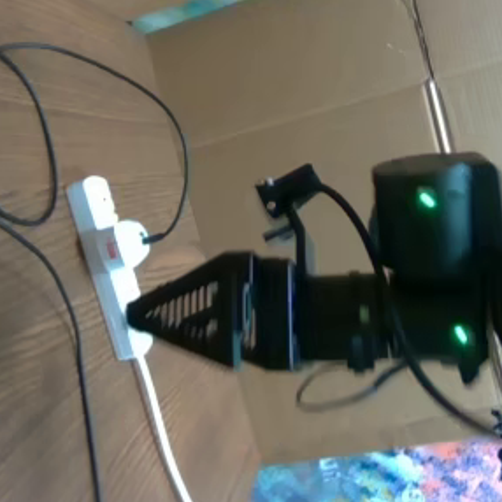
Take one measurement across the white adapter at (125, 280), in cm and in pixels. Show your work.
Real size ≈ 20.7 cm
Opposite edges: (95, 175), (146, 352)
Size in pixels = sqrt((146 - 95)^2 + (352 - 175)^2) = 184 px
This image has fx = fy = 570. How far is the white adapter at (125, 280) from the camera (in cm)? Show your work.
Depth = focal length * real size / size in pixels = 570 * 20.7 / 184 = 64.1 cm
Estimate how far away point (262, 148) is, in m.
0.99
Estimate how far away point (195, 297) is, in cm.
34.8
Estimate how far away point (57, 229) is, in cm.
58.1
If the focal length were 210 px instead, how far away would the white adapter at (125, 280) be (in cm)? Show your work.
Depth = focal length * real size / size in pixels = 210 * 20.7 / 184 = 23.6 cm
